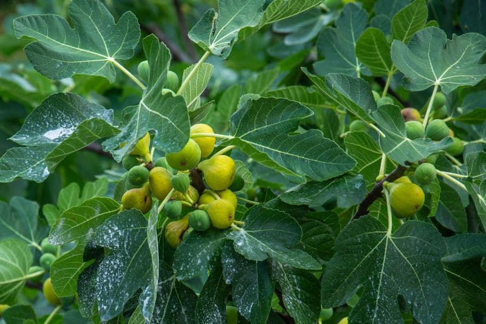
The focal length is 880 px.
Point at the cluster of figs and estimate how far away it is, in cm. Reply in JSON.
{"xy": [180, 186], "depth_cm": 112.1}
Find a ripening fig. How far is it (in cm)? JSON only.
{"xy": [218, 171], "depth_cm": 115.0}
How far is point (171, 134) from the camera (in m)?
1.049
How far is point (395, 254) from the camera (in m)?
1.153
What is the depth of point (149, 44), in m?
1.120
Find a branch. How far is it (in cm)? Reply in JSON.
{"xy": [378, 191], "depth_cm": 120.2}
